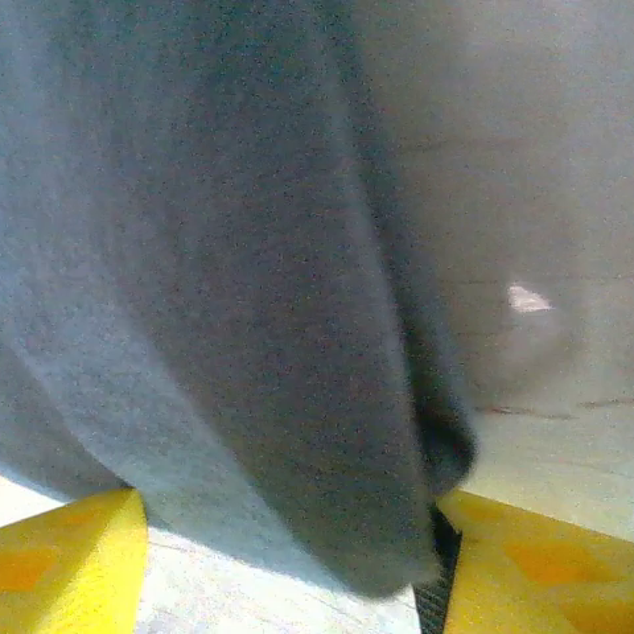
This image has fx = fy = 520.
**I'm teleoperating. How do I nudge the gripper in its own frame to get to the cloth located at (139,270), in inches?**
0.7 to the left, 1.9 up, 0.1 back

